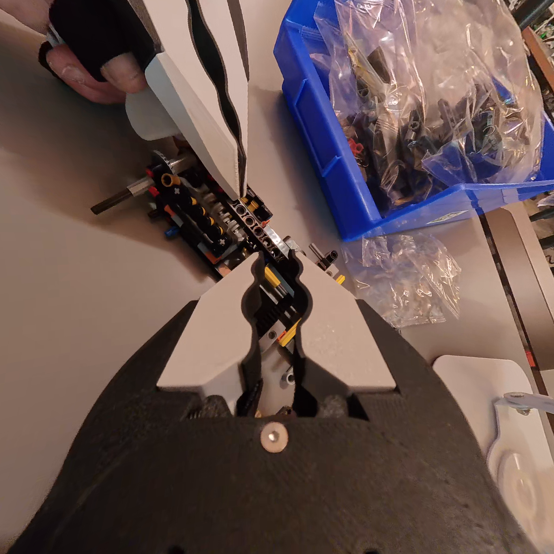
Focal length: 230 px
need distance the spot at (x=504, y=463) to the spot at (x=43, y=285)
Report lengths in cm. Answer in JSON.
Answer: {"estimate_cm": 37.8}
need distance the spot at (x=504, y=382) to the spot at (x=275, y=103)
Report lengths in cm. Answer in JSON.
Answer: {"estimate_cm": 39.0}
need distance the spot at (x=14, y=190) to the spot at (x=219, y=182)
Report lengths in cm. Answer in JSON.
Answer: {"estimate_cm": 12.0}
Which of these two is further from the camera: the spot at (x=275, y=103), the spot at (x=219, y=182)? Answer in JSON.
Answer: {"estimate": "spot at (x=275, y=103)"}
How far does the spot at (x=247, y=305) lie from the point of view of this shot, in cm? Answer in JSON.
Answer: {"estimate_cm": 9.5}
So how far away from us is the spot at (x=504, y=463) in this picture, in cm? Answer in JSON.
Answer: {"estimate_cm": 20.8}
